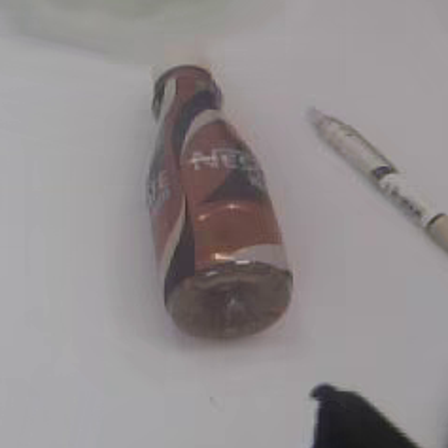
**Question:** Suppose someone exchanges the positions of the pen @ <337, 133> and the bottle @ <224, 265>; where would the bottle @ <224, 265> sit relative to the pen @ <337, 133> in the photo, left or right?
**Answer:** right

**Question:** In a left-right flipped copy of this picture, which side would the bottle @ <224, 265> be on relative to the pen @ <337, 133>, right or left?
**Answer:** right

